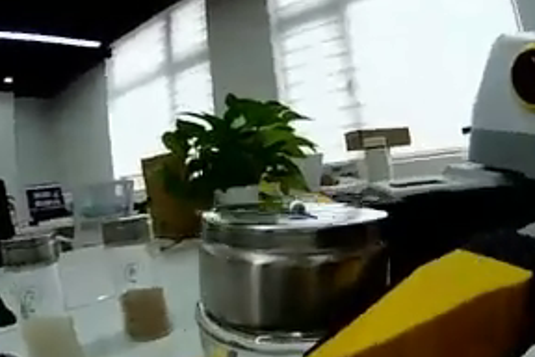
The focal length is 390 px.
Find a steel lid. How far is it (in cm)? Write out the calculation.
Pixel: (307, 224)
Endpoints: (203, 225), (381, 225)
Apparent span = 381 - 203 = 178 px
Actual span ~ 3.6 cm
Depth = focal length * actual span / apparent span = 390 * 3.6 / 178 = 7.9 cm
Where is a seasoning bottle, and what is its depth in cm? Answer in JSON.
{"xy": [129, 246], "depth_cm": 34.4}
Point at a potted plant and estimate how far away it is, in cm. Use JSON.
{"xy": [240, 153], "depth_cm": 93.7}
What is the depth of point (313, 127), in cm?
267.1
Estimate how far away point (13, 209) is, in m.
2.516
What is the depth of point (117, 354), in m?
0.317
